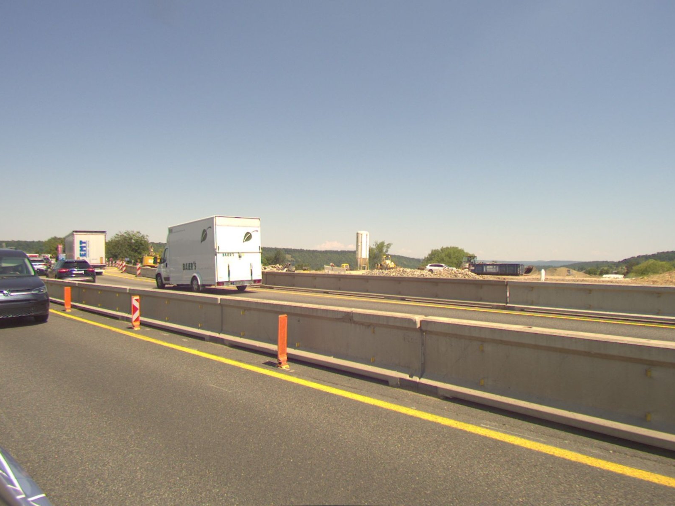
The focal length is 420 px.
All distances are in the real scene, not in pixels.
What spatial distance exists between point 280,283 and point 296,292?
1174 millimetres

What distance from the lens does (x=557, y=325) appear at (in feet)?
28.8

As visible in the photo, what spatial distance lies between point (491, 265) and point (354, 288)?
149 feet

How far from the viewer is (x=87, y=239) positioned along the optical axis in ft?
122

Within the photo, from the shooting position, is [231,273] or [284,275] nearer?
[231,273]

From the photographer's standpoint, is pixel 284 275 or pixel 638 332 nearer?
pixel 638 332

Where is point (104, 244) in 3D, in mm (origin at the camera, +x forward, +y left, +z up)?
(37763, 20957, 707)

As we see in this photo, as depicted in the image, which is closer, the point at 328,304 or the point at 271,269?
the point at 328,304

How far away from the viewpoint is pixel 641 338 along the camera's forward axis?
730 centimetres

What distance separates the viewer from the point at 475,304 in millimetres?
12107

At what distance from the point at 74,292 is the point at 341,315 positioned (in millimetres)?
8594

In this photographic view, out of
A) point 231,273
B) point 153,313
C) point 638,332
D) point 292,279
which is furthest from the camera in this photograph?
point 292,279

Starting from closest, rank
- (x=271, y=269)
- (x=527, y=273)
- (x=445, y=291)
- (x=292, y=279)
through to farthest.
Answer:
(x=445, y=291) < (x=271, y=269) < (x=292, y=279) < (x=527, y=273)

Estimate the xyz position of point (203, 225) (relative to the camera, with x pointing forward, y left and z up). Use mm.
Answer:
(17019, 5402, 1068)

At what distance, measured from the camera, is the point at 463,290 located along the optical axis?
12521 mm

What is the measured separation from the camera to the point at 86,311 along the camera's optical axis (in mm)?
12194

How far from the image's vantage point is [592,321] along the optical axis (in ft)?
31.0

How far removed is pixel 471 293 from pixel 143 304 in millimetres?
8734

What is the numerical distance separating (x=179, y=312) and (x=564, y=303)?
9059 mm

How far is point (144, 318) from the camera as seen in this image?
9.24m

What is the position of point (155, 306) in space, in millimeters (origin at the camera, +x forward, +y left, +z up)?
(9106, 3932, -1123)

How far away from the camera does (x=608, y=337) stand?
24.7ft

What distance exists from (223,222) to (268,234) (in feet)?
6.67
